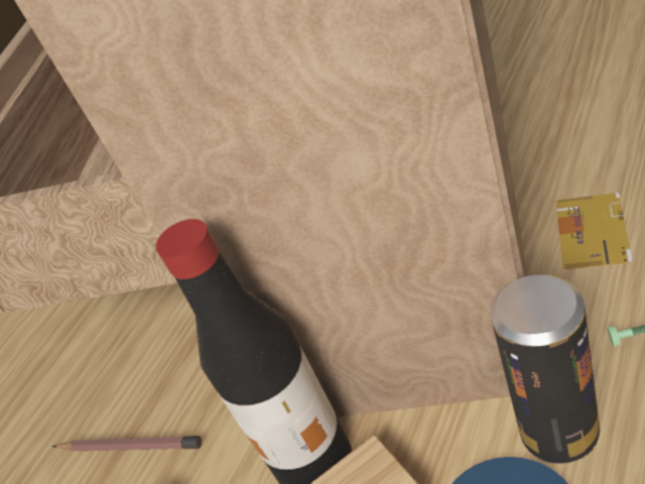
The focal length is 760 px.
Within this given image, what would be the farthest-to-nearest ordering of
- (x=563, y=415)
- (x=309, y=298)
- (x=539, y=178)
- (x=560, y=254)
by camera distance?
(x=539, y=178), (x=560, y=254), (x=309, y=298), (x=563, y=415)

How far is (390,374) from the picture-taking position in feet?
1.779

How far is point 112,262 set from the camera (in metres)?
0.520

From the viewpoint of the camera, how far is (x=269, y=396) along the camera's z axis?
465 millimetres

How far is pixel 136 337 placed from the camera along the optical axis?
723 millimetres

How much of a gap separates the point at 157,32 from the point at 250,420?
24.3 cm

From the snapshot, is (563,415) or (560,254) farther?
(560,254)

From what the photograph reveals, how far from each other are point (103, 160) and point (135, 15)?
334mm

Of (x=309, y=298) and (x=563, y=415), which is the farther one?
(x=309, y=298)

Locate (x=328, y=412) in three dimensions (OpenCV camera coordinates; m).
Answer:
(0.004, 0.116, 0.516)

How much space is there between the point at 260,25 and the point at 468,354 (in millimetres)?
271

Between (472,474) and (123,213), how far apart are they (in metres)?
0.288

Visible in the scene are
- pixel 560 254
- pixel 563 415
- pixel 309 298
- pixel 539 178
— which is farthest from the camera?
pixel 539 178

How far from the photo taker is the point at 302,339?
52.3 centimetres

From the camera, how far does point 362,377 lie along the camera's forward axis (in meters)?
0.547

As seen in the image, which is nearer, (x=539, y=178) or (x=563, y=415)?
(x=563, y=415)

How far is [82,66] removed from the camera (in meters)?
0.388

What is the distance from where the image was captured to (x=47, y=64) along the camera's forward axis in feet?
2.152

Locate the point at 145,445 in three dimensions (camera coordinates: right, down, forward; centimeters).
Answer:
(-14.1, 16.3, 61.3)

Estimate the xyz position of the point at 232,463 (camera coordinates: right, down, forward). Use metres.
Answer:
(-0.069, 0.169, 0.584)

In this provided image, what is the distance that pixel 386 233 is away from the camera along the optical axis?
1.473 feet

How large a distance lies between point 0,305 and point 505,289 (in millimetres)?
361

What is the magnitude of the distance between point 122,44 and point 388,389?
30.8 centimetres
